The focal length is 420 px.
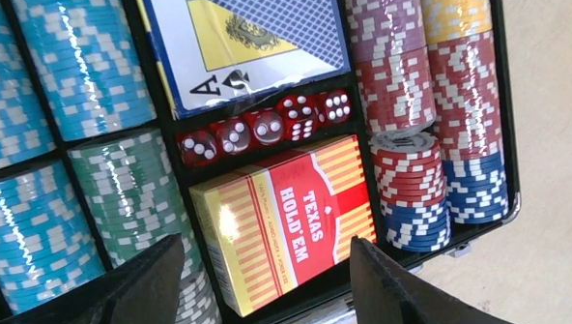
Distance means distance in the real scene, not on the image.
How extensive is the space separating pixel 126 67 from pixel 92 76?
0.046 feet

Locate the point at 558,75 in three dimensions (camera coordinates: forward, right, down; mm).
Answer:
(309, 205, -64)

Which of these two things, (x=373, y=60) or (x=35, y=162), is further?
(x=373, y=60)

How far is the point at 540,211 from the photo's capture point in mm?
325

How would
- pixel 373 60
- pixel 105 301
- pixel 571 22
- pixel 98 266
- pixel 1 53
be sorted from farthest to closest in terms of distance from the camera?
pixel 571 22 → pixel 373 60 → pixel 98 266 → pixel 1 53 → pixel 105 301

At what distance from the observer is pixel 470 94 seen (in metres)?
0.226

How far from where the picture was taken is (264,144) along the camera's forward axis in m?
0.209

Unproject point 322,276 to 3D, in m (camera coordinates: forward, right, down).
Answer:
(0.229, 0.020, 0.064)

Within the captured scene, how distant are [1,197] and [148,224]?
55 mm

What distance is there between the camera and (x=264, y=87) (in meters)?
0.198

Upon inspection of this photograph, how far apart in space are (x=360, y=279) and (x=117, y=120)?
0.366 feet

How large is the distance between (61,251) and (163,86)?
82 mm

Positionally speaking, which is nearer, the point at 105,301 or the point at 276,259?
the point at 105,301

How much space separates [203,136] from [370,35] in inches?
3.77

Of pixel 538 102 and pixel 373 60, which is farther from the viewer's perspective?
pixel 538 102

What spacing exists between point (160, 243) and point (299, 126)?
103mm

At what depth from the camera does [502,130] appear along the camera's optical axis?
255 mm

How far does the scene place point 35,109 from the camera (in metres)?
0.165

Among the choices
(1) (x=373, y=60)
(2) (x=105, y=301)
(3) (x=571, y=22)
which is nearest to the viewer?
(2) (x=105, y=301)

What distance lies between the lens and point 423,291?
0.094 meters

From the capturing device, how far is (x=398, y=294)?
91 mm

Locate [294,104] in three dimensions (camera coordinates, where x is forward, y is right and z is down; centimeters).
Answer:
(21.5, 0.4, -2.9)

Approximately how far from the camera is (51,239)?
0.165 m
